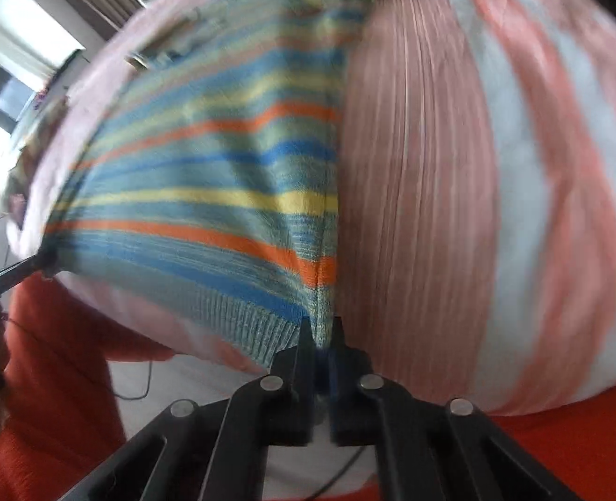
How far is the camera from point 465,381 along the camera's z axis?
3.77 inches

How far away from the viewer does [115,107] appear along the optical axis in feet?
0.962

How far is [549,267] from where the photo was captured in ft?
0.291

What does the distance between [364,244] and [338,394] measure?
71 mm

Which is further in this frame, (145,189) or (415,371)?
(145,189)

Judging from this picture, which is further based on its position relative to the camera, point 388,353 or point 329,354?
point 388,353

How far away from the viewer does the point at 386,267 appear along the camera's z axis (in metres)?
0.119

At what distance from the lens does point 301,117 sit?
0.469 ft

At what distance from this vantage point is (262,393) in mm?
69

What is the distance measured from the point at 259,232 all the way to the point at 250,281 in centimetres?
2.4

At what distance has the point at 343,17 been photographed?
0.171 m

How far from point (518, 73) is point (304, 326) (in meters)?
0.189

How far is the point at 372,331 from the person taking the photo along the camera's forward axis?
11.6cm

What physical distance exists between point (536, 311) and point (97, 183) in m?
0.361

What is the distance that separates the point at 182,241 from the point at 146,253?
3.6 centimetres

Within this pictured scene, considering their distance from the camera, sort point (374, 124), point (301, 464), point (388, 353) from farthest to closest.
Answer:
point (301, 464), point (374, 124), point (388, 353)

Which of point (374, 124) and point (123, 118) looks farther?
point (123, 118)

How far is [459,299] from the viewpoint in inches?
4.08

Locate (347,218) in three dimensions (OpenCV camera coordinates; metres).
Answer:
(0.018, -0.015, 0.131)

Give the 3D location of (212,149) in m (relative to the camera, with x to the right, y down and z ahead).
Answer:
(-0.062, -0.064, 0.168)

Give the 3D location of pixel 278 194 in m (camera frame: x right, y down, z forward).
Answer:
(-0.015, -0.027, 0.137)

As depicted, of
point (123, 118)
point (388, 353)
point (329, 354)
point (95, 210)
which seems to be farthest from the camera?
point (123, 118)

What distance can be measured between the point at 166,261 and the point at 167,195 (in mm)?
47
